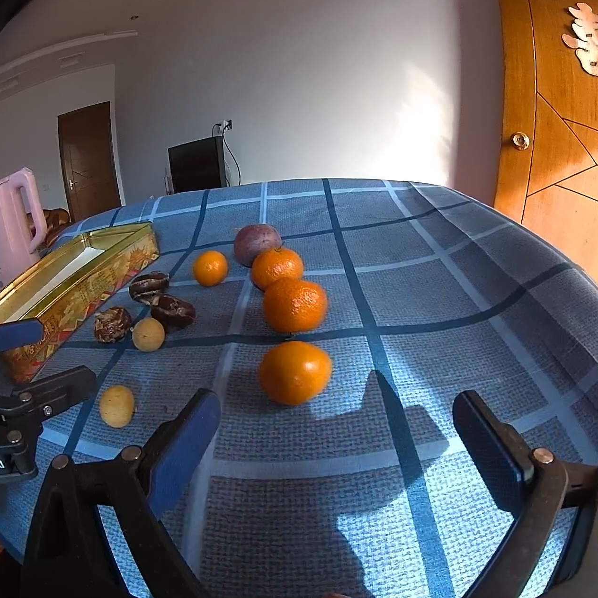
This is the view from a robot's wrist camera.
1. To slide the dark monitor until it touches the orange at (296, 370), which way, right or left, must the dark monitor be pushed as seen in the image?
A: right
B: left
A: right
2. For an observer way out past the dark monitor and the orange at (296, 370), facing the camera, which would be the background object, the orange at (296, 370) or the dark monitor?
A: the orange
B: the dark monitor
A: the orange
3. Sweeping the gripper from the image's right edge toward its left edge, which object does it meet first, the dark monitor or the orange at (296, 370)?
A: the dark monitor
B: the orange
B: the orange
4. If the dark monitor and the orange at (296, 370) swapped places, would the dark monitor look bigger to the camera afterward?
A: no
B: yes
B: yes
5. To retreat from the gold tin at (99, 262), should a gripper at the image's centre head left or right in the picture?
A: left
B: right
B: right
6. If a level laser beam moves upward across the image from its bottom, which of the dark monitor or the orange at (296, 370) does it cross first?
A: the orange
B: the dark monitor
A: the orange
